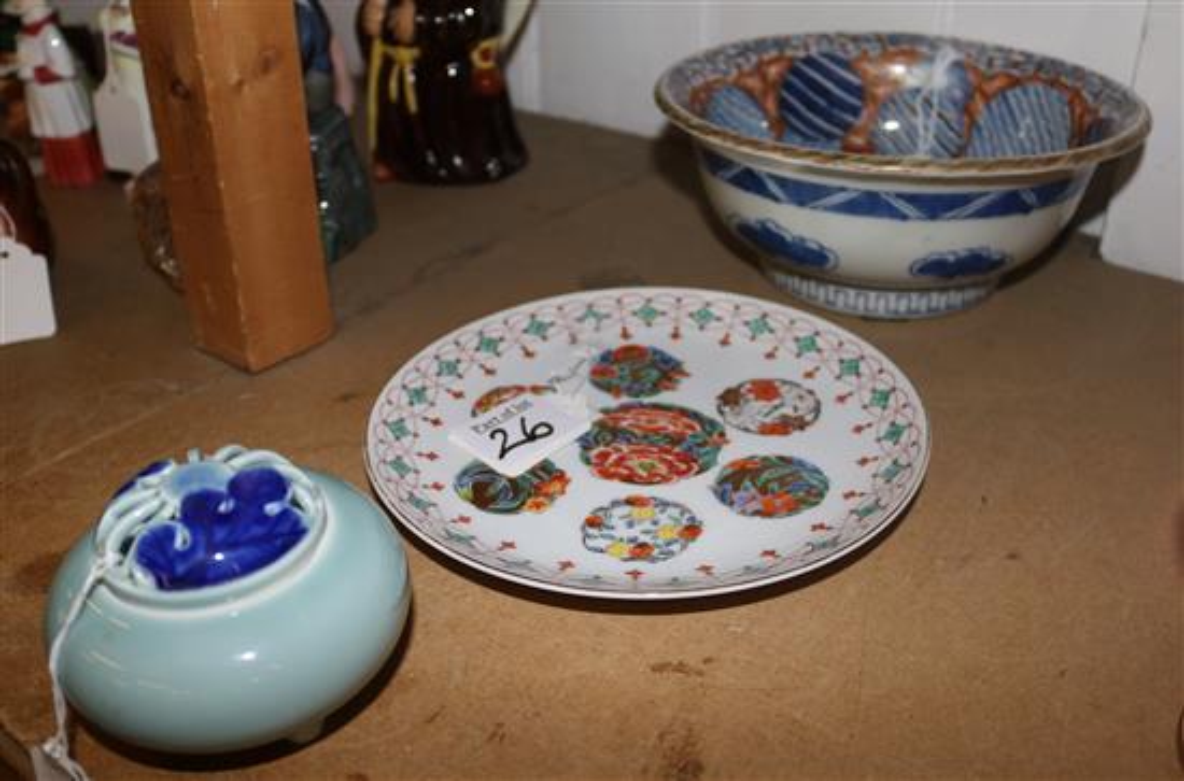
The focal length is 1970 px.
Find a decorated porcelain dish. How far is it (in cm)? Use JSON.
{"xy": [655, 444], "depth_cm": 88.4}
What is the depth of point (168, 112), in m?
0.901
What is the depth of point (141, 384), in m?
0.948
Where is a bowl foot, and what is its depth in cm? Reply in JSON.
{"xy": [881, 297], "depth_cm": 99.0}
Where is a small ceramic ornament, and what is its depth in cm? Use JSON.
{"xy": [222, 605], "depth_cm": 69.0}
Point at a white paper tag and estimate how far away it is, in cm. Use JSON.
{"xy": [522, 433], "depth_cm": 88.4}
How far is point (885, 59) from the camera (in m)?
1.053
